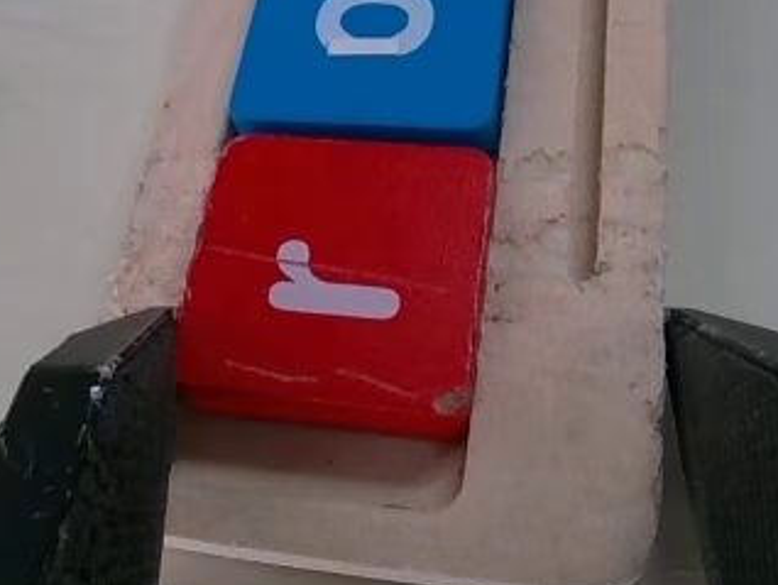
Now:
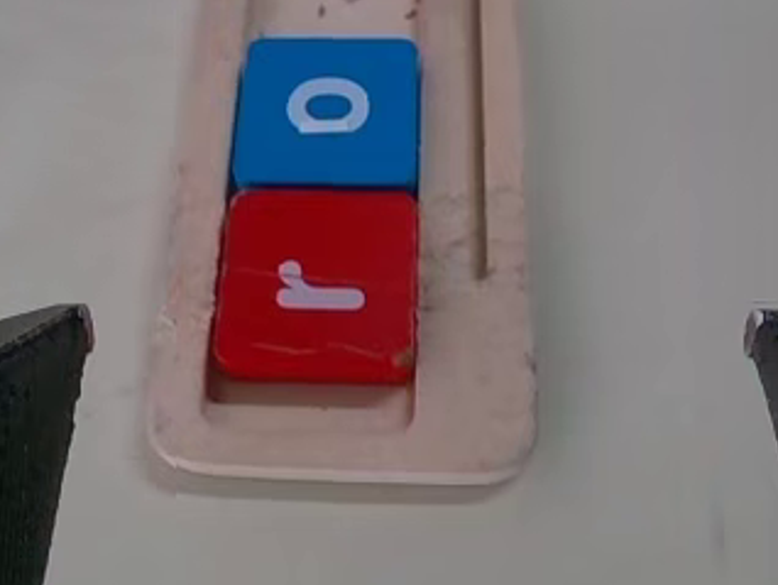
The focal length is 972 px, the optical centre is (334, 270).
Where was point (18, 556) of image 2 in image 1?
on the gripper
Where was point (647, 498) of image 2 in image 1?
out of view
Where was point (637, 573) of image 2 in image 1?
out of view
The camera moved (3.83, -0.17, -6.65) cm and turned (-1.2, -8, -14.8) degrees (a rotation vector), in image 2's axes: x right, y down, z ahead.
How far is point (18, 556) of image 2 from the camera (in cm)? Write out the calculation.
Same point in image 1: it moves with the camera, so can't triangulate
Depth by eye: about 8.1 cm
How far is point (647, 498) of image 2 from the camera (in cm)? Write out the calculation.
Same point in image 1: out of view, so can't triangulate
Depth by eye: about 14.6 cm
